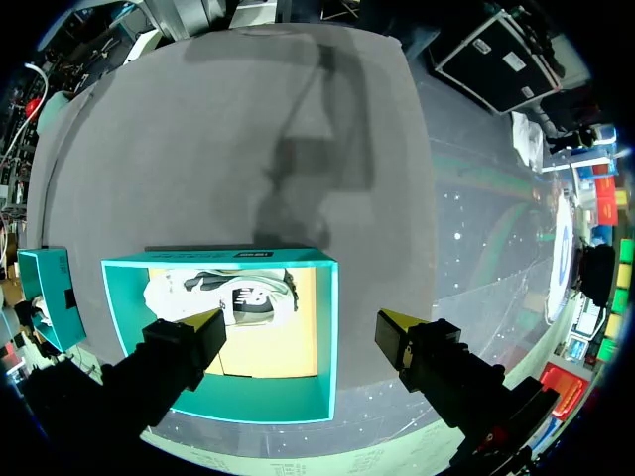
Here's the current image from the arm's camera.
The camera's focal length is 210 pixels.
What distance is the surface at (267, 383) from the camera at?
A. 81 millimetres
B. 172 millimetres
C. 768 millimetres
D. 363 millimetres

D

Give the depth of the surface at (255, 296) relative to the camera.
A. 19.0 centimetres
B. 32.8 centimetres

B

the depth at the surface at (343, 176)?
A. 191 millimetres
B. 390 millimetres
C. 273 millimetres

B

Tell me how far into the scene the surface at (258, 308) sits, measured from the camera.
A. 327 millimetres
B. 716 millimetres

A

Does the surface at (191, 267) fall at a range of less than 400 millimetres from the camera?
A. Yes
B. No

A

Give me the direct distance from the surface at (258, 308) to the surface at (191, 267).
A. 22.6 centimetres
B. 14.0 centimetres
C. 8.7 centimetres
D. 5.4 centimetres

B

